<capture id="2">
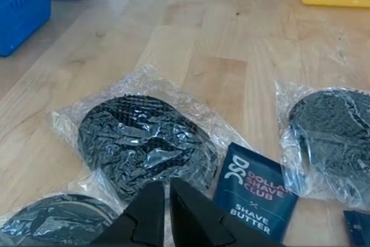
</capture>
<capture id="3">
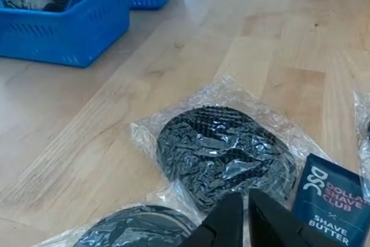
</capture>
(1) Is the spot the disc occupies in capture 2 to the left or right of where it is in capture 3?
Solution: left
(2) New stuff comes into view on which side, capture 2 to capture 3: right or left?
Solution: left
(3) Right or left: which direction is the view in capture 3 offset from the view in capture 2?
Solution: left
